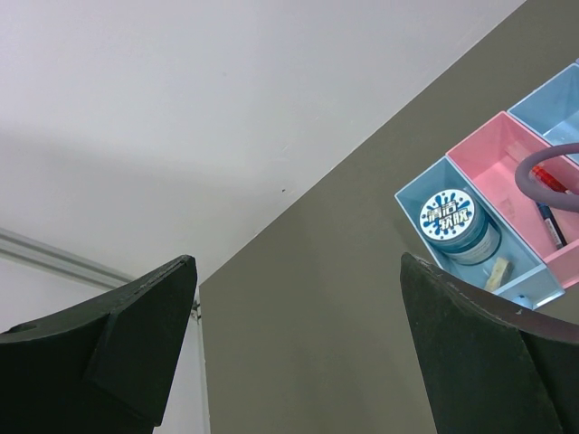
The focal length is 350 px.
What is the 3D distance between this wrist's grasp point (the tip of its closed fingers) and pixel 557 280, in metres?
0.286

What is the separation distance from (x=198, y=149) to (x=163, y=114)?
0.075 metres

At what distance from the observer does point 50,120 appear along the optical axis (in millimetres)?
468

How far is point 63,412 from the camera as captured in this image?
0.069 m

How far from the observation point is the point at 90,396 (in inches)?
2.99

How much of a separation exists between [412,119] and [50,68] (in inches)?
20.04

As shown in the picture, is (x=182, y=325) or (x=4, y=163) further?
(x=4, y=163)

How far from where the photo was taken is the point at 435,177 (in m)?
0.419

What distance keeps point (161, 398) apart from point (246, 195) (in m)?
0.533

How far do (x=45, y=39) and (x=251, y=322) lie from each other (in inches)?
19.11

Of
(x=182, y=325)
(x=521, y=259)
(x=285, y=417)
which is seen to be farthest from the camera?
(x=285, y=417)

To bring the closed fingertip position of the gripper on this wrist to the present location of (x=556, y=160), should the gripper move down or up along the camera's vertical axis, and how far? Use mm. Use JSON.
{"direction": "up", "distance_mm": 74}

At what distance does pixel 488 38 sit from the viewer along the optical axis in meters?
0.538

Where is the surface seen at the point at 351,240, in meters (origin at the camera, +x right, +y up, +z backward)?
(0.087, -0.034, -0.538)

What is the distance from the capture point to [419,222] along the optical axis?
0.388 meters

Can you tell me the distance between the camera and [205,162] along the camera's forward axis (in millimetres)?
570

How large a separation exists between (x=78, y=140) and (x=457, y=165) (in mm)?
500

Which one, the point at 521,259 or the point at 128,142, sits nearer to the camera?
the point at 521,259

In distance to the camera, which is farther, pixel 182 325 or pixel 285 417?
pixel 285 417

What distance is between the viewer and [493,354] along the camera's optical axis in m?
0.077

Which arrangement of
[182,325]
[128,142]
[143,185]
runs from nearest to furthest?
[182,325], [128,142], [143,185]

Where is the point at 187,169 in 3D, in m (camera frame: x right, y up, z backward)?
(-0.172, 0.078, -0.571)

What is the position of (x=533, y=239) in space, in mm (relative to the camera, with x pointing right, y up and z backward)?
(252, -23, -368)

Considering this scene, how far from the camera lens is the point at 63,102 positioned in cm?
45.8

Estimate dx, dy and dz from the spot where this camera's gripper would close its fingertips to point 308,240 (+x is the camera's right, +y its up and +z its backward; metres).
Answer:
(0.024, -0.020, -0.451)

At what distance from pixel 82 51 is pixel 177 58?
111 millimetres

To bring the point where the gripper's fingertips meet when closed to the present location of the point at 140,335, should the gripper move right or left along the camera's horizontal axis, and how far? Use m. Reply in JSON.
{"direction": "left", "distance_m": 0.044}
